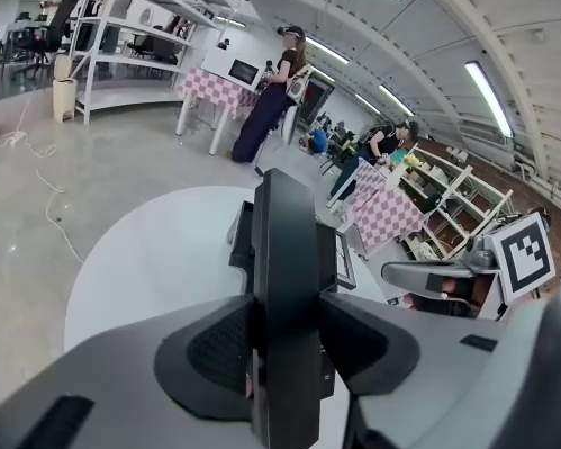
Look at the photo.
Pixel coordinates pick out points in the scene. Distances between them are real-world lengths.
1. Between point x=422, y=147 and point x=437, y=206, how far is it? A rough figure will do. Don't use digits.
One hundred eighty-five centimetres.
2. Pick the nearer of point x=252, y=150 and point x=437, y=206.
Point x=252, y=150.
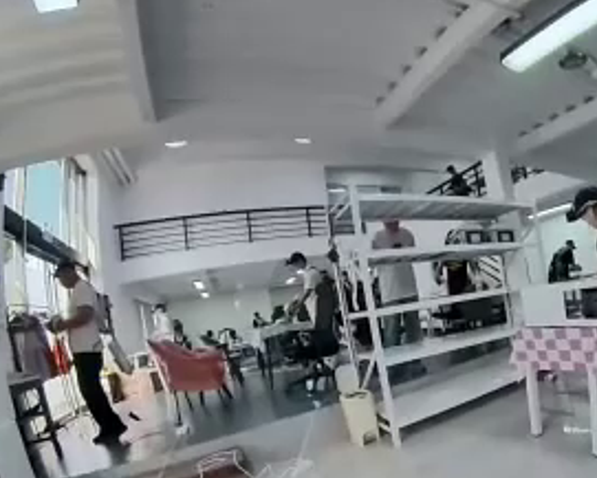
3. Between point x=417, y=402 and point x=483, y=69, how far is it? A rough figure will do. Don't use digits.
Two hundred eighty-five centimetres.
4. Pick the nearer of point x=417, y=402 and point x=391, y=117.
Point x=417, y=402.
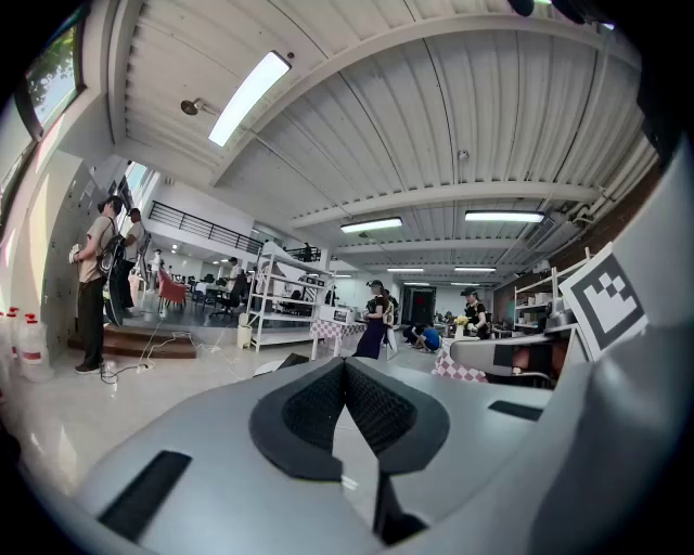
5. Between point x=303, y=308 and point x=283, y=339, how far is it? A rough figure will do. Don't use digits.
One hundred forty-eight centimetres.
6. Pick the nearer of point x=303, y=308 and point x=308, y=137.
Point x=308, y=137.
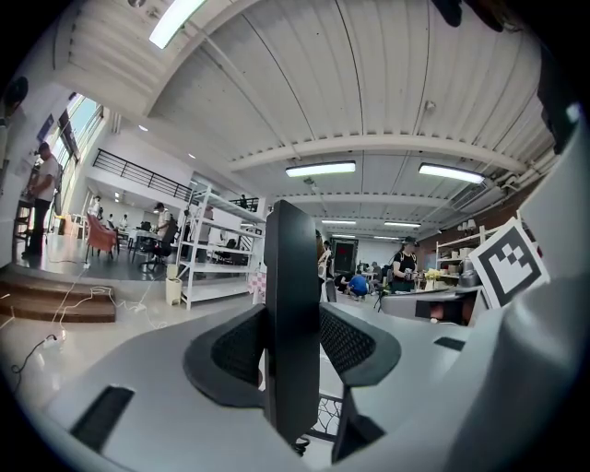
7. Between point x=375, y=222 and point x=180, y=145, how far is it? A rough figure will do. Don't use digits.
Five hundred eighty centimetres.
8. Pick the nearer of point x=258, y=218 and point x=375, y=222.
Point x=258, y=218.
